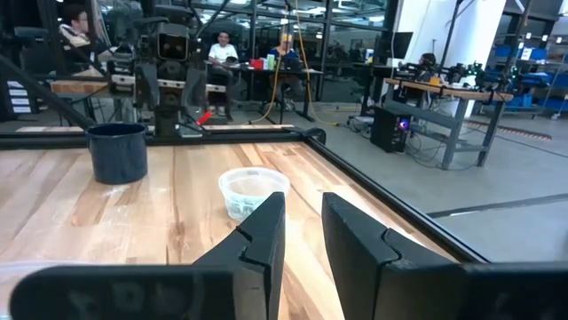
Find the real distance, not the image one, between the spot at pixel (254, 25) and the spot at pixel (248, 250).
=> 4403 mm
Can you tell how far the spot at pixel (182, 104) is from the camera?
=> 447 mm
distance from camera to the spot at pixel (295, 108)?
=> 4168 mm
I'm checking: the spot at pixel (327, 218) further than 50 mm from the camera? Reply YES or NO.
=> YES
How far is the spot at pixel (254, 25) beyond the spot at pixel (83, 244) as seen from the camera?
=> 3680 mm
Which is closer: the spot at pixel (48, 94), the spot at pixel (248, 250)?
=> the spot at pixel (248, 250)
